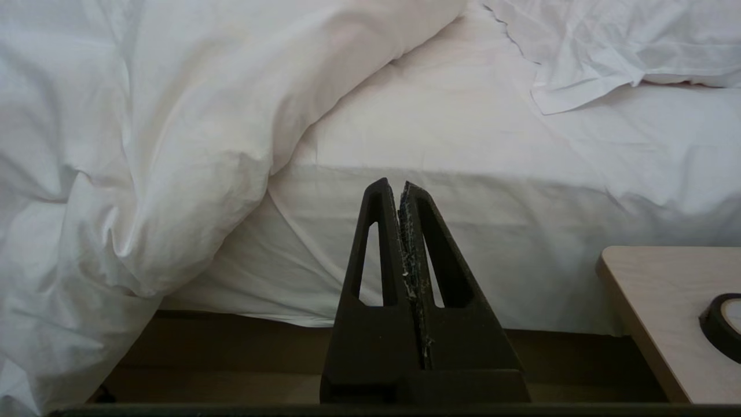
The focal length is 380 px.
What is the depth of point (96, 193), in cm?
30.4
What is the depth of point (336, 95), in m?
0.417
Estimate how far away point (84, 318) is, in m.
0.320
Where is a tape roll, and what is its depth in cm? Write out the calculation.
Location: (721, 314)
Opposite edges: (720, 295), (720, 351)
Span in the image = 351 - 295 = 56 px
Actual span ~ 4.3 cm
Distance = focal length * actual span / span in the image = 380 * 4.3 / 56 = 29.2 cm
